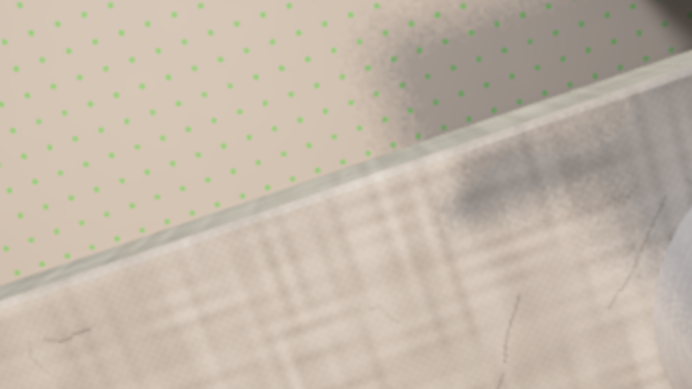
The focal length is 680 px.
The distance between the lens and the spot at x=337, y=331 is 7.4 inches.
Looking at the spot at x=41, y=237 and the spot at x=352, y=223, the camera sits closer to the spot at x=352, y=223.
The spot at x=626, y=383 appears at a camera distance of 7.6 inches.
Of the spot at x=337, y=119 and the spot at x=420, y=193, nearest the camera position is the spot at x=420, y=193.
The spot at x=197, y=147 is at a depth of 31.6 inches.
